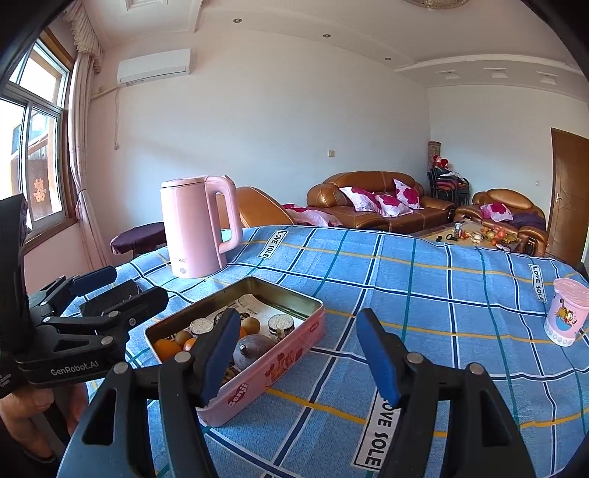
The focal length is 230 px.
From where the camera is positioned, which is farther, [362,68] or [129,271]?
[362,68]

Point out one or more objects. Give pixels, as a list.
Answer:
- cup [565, 316]

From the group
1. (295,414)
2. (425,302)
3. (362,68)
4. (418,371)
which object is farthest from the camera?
(362,68)

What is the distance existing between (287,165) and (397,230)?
4.673 feet

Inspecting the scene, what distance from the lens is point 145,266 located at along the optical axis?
471 millimetres

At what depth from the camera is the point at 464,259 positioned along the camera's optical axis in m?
0.36

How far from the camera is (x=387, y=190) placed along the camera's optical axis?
9.244ft

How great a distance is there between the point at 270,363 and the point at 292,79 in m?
2.93

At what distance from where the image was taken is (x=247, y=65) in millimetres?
1853

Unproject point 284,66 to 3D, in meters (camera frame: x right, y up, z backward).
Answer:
(-0.160, 2.253, -2.028)

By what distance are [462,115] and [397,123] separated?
57.87 inches

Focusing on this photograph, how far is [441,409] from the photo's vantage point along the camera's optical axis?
153 millimetres

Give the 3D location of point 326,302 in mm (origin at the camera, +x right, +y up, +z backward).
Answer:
(47, -80, -357)

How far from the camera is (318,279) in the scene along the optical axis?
417 millimetres

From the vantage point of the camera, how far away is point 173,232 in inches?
17.19

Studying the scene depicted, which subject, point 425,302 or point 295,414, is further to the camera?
point 425,302

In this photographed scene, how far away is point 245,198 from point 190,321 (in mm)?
1150

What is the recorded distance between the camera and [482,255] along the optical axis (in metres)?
0.35
